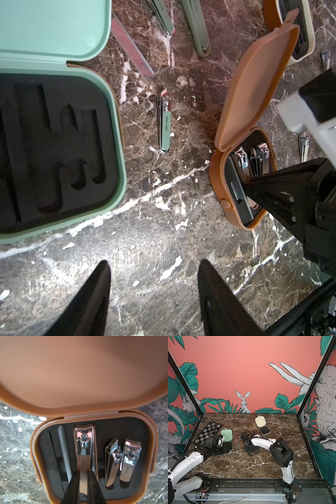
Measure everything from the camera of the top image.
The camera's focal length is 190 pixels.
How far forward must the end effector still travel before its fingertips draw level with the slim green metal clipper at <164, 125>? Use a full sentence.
Only counting the approach direction, the slim green metal clipper at <164, 125> is forward of the fingertip plane by 0.125 meters.
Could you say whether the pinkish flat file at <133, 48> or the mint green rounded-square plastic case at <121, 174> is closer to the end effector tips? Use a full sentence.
Given the pinkish flat file at <133, 48> and the mint green rounded-square plastic case at <121, 174>, the closer one to the gripper is the mint green rounded-square plastic case.
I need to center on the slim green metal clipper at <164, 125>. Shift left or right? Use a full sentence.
Relative to the gripper, the slim green metal clipper at <164, 125> is on the right.
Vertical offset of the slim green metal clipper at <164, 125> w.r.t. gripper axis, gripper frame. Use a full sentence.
In the end effector frame, the vertical misalignment between the approach axis and the slim green metal clipper at <164, 125> is 0.034 meters up.
